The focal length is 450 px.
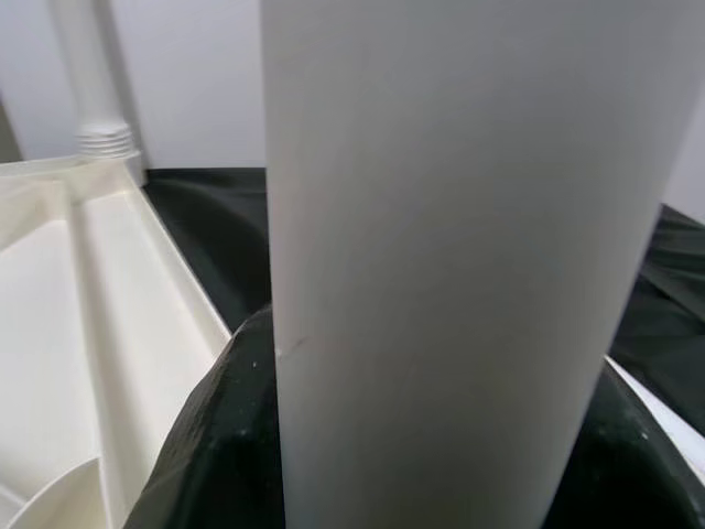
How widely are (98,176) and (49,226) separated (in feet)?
0.306

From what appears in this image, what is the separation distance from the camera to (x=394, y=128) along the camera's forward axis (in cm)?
4.7

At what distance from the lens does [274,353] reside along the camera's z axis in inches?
2.54

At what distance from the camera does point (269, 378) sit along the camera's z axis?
6.1cm

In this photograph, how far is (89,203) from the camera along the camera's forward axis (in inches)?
14.98

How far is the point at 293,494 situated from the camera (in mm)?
60

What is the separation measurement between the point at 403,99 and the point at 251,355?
40 millimetres

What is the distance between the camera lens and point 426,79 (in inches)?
1.78

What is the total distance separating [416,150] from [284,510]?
0.050 metres

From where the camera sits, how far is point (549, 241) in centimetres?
5.2

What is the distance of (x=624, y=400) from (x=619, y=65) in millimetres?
43

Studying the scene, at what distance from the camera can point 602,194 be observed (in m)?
0.050

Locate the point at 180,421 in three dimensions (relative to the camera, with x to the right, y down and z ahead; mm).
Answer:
(-23, 22, 60)

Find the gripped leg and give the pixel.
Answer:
(463,266)

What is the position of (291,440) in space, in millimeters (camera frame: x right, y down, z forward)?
(-8, 24, 58)
